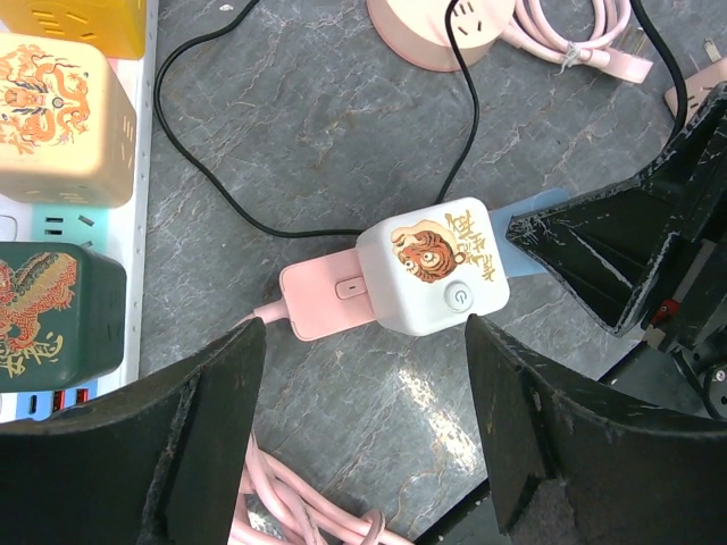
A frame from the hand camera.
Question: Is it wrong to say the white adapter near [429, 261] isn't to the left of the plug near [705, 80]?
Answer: Yes.

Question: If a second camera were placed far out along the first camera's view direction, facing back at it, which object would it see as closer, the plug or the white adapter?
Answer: The plug.

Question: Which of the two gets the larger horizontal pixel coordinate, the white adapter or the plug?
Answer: The plug.

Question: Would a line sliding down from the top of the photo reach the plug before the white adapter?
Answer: Yes.

